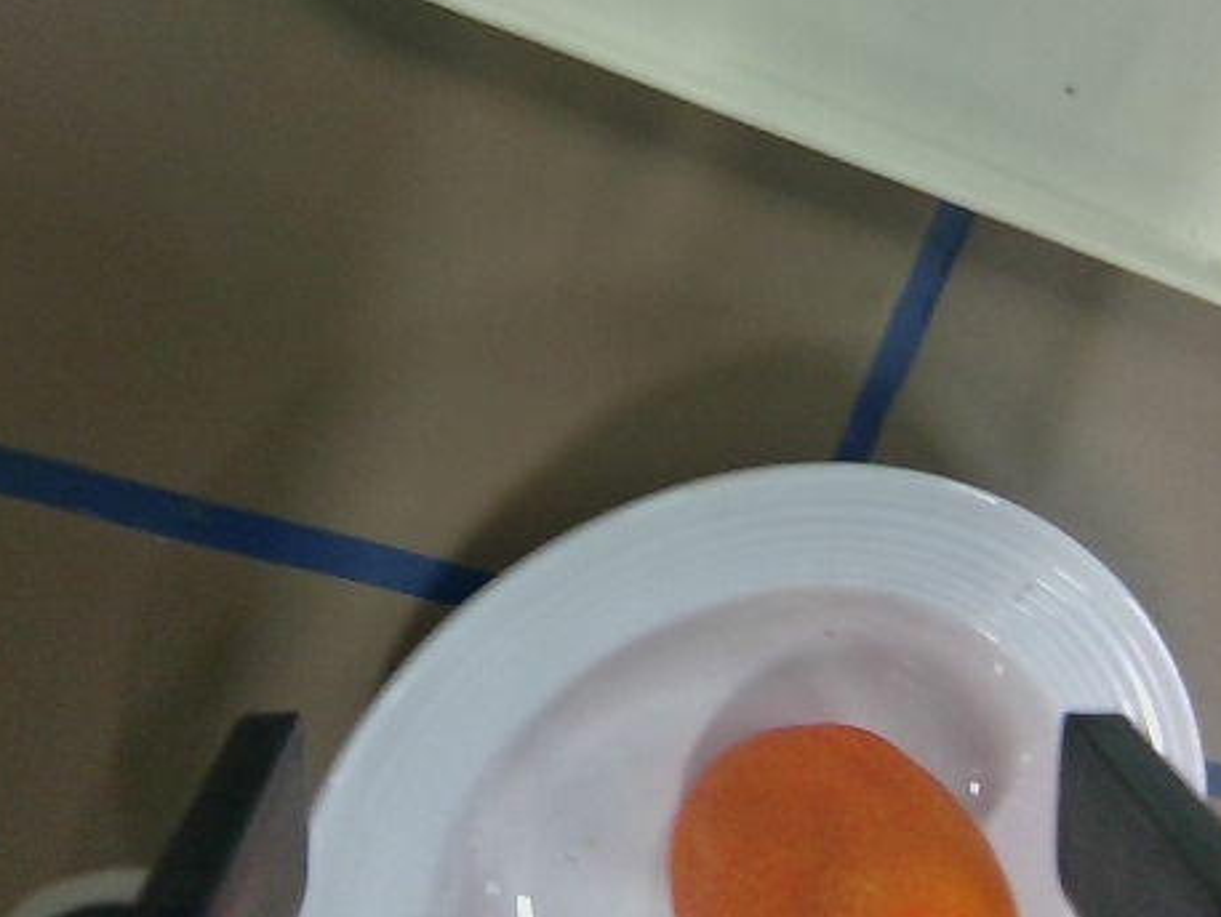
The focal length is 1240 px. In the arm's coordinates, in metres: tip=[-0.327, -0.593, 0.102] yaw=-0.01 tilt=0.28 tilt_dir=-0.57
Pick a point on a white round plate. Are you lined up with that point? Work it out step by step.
White round plate: at (499, 803)
Where the gripper would land: (507, 434)
Error right in the picture ~ -0.008 m
Error up in the picture ~ -0.079 m
Picture right, in the arm's axes = (cos(yaw), sin(yaw)) = (cos(-0.01), sin(-0.01)) = (1.000, -0.010)
Picture up, in the arm's axes = (-sin(yaw), cos(yaw)) = (0.010, 1.000)
Move = error right * picture right + error up * picture up = -0.008 * (1.000, -0.010) + (-0.079) * (0.010, 1.000) = (-0.009, -0.079) m
New position = tip + move = (-0.327, -0.593) + (-0.009, -0.079) = (-0.336, -0.672) m
Distance to move = sqrt((-0.009)**2 + (-0.079)**2) = 0.080 m
Lined up (within 0.02 m)? 0.080 >= 0.02, so no
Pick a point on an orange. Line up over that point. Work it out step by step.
Orange: at (814, 833)
Where the gripper would land: (507, 434)
Error right in the picture ~ 0.052 m
Error up in the picture ~ -0.073 m
Picture right, in the arm's axes = (cos(yaw), sin(yaw)) = (cos(-0.01), sin(-0.01)) = (1.000, -0.010)
Picture up, in the arm's axes = (-sin(yaw), cos(yaw)) = (0.010, 1.000)
Move = error right * picture right + error up * picture up = 0.052 * (1.000, -0.010) + (-0.073) * (0.010, 1.000) = (0.051, -0.074) m
New position = tip + move = (-0.327, -0.593) + (0.051, -0.074) = (-0.276, -0.667) m
Distance to move = sqrt(0.051**2 + (-0.074)**2) = 0.090 m
Already lined up (within 0.02 m)? 0.090 >= 0.02, so no
